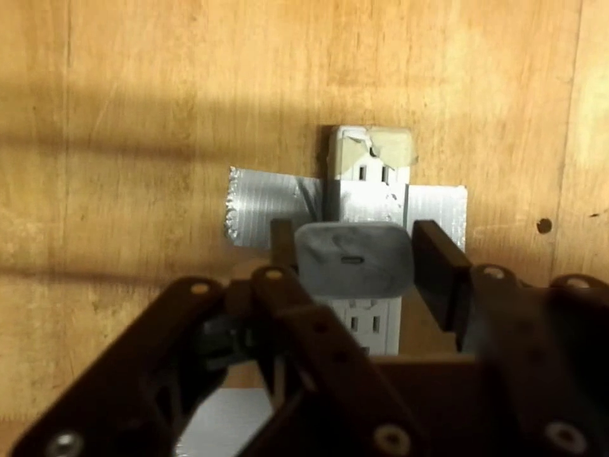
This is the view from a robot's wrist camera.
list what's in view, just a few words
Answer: Power strip, silver tape, small grey block, dark gripper, wooden surface
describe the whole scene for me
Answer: A dark gripper holds a small grey block with a slot in its face over a white power strip. The strip is fixed to a wooden surface with silver tape, and some of its outlets are visible above and below the block. Another patch of silver shows near the bottom of the view.
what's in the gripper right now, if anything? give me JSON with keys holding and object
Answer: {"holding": true, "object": "small grey block with a slot in its face"}
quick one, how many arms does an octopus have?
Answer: Eight
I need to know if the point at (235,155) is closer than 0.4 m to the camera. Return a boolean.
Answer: true
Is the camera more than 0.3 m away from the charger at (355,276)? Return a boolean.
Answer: false
